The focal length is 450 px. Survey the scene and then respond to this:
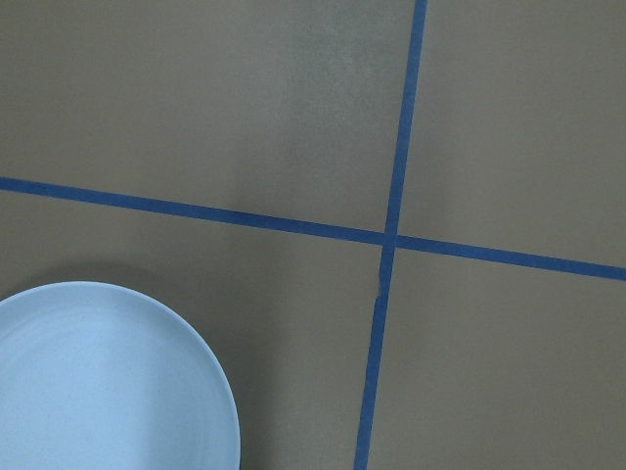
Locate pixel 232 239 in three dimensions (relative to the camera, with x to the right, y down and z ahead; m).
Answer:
(-0.063, 0.005, 0.348)

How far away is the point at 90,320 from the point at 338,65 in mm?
273

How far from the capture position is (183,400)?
0.33m

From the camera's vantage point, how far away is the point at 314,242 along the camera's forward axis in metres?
0.35

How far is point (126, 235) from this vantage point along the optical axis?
0.35 metres

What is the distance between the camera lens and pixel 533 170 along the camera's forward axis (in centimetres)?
35.9

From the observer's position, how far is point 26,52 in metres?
0.36

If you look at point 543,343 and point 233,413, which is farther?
point 543,343

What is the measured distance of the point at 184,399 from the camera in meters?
0.33

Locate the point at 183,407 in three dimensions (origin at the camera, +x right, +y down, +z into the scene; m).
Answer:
(-0.096, 0.128, 0.332)

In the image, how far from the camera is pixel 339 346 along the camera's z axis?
0.34 m

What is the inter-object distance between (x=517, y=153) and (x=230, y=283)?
249 mm

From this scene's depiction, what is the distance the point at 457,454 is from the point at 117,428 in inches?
9.96

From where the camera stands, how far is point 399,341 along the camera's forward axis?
345 mm

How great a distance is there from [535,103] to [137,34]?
12.73 inches

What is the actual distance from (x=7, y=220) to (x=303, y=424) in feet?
0.90

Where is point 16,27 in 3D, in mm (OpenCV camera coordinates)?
(-237, -164, 358)

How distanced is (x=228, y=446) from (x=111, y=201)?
201 millimetres

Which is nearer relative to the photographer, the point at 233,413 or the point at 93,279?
the point at 233,413

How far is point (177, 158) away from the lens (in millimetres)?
352

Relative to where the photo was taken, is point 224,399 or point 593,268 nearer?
point 224,399
